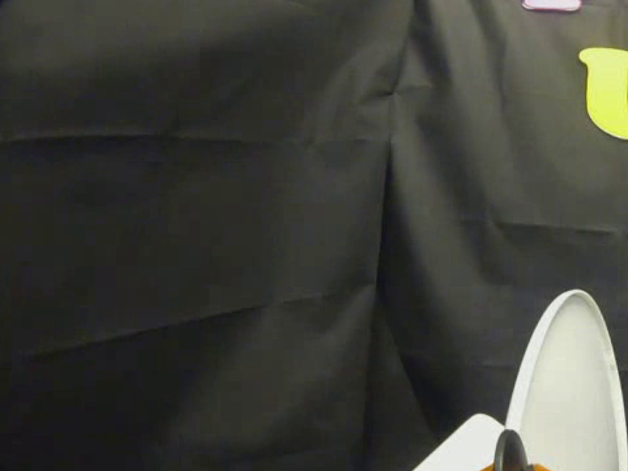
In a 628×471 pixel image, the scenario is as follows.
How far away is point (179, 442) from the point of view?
2.379ft

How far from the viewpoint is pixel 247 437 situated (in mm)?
812

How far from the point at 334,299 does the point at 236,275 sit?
10.49 inches

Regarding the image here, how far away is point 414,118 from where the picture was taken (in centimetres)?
109.2

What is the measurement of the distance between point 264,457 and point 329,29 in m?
1.097

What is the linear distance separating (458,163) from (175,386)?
87.5 centimetres

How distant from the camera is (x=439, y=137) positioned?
3.489 feet

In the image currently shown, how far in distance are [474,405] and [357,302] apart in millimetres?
454

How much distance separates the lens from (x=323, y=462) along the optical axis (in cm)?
90.7

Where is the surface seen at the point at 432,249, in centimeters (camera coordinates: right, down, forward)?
(29.6, 4.1, 104.1)

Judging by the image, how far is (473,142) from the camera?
3.351 ft

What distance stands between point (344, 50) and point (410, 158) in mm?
372

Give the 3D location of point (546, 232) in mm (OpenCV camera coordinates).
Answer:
(564, -17, 941)

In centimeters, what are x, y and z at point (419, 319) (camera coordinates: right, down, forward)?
(26.8, 24.6, 106.0)

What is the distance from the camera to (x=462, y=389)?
1017 millimetres

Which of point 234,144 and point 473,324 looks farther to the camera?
point 473,324

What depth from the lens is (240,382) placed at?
82.7cm

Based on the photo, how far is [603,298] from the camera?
85.0cm

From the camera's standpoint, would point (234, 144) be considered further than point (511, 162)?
No

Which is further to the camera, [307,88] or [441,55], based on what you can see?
[441,55]

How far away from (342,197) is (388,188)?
153 mm
